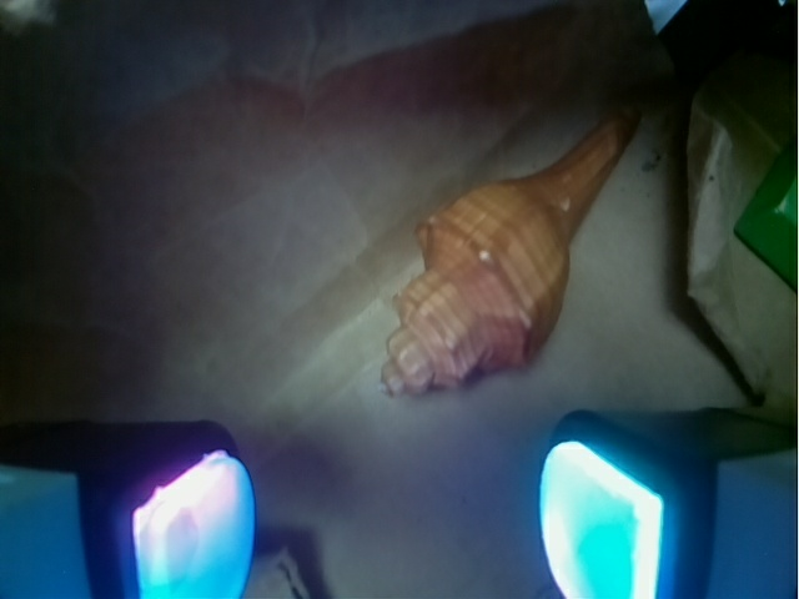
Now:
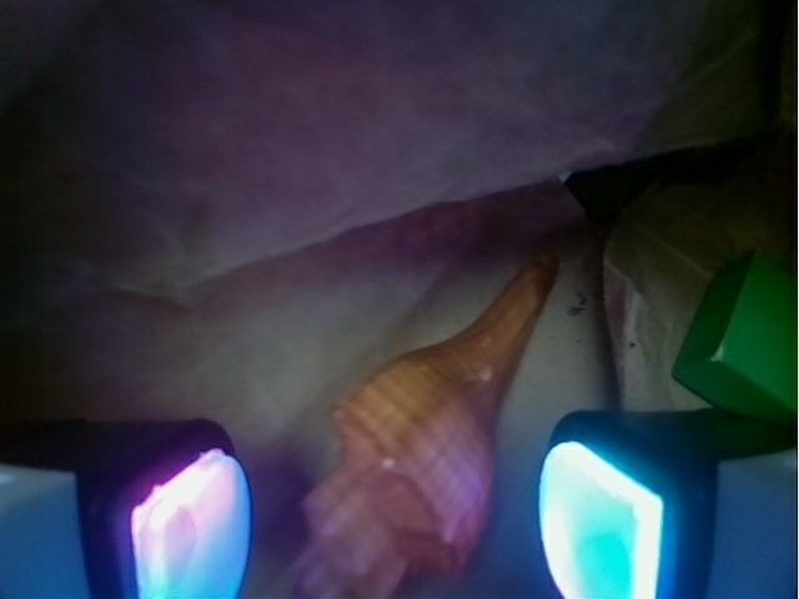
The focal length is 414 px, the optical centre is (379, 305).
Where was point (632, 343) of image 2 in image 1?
[711, 177]
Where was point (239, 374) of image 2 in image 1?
[332, 190]
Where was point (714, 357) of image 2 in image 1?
[777, 208]
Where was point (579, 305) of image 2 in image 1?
[654, 161]
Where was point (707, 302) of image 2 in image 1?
[774, 169]
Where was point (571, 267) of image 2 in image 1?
[651, 124]
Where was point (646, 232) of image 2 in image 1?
[727, 97]
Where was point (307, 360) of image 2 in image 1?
[393, 185]
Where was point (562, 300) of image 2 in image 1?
[638, 154]
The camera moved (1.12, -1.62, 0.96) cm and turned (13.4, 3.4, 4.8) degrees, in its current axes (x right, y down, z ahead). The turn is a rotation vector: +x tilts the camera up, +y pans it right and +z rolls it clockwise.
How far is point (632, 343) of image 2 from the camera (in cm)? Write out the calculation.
In image 1: (711, 177)
Lens distortion: too large to triangulate
Depth by eye ≈ 6.5 cm
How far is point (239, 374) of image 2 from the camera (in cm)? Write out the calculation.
In image 1: (332, 190)
Lens distortion: small
Corrected for the turn = (332, 190) rotated by (-13.4, -3.4, -4.8) degrees = (304, 294)
Shift in y = 294 - 374 = -80 px
Pixels from centre = 294 - 305 = -11 px
Depth = (focal length * move down - pixels from centre * move ahead) / shift = (414 * (-1.62) - (-11) * 0.96) / (-80) = (-670.68 - (-10.56)) / (-80) = -660.12 / (-80) = 8.3 cm
